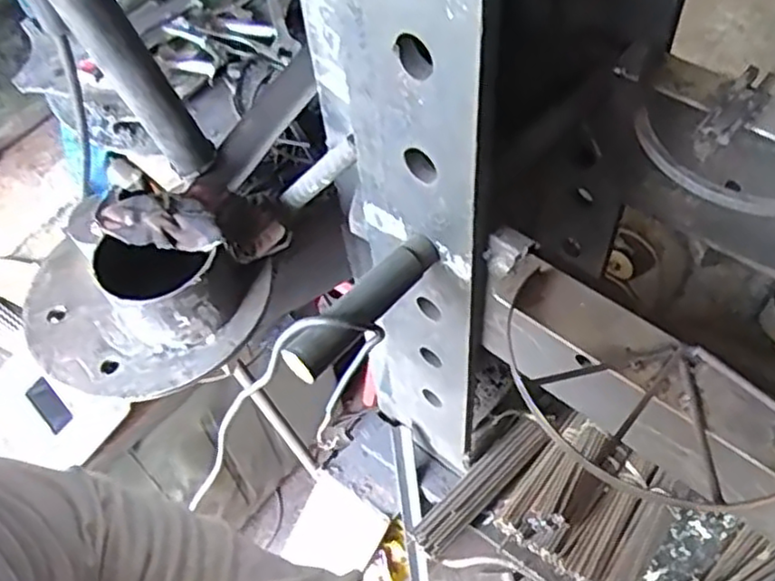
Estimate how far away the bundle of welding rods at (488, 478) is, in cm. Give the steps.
Endpoints: (539, 427), (421, 547)
Actual span ≈ 24.6 cm
Span in the image = sqrt((539 - 421)^2 + (547 - 427)^2) = 168 px
Focal length ≈ 710 px
Depth = focal length * actual span / span in the image = 710 * 24.6 / 168 = 104.0 cm
